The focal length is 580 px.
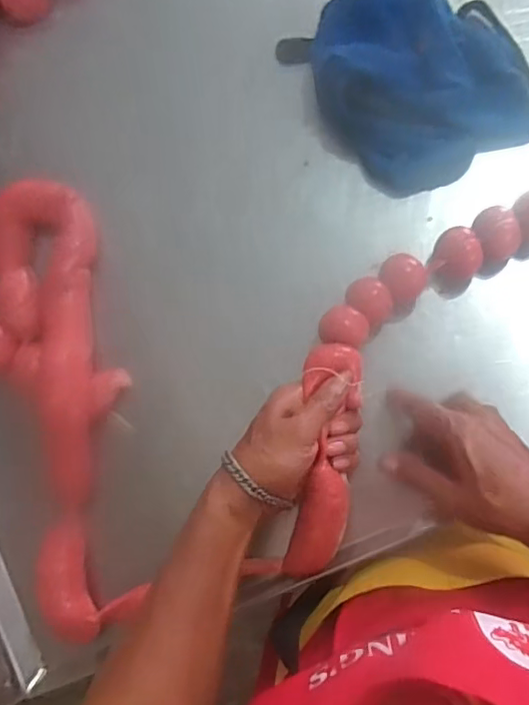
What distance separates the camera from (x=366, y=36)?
47.9 centimetres

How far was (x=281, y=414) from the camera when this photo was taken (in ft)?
1.388

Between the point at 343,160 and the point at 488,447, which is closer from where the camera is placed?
the point at 488,447

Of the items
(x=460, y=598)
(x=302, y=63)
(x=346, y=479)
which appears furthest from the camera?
(x=302, y=63)

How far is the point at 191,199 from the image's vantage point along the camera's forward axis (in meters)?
0.539

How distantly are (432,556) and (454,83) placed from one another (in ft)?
1.220

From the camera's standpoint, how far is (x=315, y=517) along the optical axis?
430 millimetres

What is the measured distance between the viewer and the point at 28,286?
0.532 m

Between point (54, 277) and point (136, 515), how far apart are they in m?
0.212

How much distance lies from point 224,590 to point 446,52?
435 millimetres

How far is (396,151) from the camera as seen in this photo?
49.4 centimetres

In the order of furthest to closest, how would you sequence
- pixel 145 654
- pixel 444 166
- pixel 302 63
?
pixel 302 63 > pixel 444 166 > pixel 145 654

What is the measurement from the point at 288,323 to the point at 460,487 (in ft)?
0.691

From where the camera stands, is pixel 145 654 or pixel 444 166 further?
pixel 444 166

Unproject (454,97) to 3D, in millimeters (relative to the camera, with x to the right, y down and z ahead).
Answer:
(151, -194, 482)

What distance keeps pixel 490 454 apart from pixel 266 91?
37.3cm

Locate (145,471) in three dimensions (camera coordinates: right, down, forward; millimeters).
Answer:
(-99, 105, 497)

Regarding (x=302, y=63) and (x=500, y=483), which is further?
(x=302, y=63)

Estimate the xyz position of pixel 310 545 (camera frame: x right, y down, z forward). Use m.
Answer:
(0.036, 0.151, 0.429)

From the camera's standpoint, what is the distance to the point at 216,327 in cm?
51.5

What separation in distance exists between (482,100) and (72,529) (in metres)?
0.480

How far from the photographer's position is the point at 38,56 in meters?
0.590

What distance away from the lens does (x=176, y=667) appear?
1.126 ft
